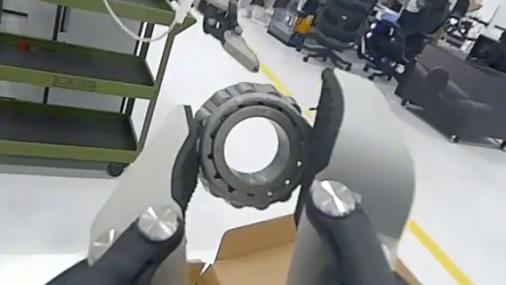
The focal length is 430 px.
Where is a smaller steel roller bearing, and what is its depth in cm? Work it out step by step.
Position in the image: (240, 191)
Opposite edges: (252, 83), (252, 207)
Size in pixels = 207 - 83 = 124 px
Real size ≈ 3.6 cm
Distance = focal length * real size / size in pixels = 430 * 3.6 / 124 = 12.5 cm
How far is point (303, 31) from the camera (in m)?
4.187
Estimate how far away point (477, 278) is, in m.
1.901
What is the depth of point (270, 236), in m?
0.672
